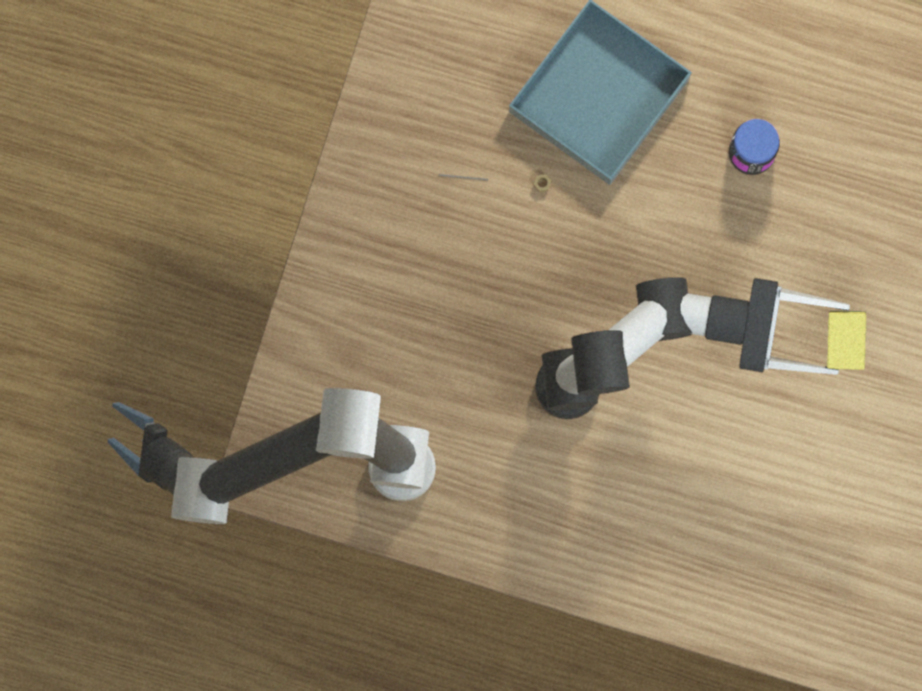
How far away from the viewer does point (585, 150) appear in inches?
193.43

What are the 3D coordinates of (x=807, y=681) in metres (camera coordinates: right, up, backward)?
(0.557, -0.542, -4.790)

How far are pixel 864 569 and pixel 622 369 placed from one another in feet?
1.87

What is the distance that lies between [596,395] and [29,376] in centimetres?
144.0

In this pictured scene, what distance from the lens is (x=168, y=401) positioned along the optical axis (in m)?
5.72

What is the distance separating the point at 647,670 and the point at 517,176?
3.904 feet

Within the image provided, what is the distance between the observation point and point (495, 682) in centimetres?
564.5

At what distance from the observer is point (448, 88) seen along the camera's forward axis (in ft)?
16.18

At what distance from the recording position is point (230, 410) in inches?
225.25

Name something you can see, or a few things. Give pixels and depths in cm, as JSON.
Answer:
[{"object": "jar", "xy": [754, 147], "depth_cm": 481.7}, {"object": "tray", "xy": [599, 91], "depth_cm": 492.7}]

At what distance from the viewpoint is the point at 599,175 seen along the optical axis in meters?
4.89

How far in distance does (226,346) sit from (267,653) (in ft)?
1.95

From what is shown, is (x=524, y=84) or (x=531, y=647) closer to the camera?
(x=524, y=84)

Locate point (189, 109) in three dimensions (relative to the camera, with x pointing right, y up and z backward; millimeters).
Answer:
(-529, 460, -5806)

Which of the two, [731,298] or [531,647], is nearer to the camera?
[731,298]

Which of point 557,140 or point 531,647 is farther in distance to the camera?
point 531,647

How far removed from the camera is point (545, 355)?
4741 mm

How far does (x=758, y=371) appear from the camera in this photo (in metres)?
4.69
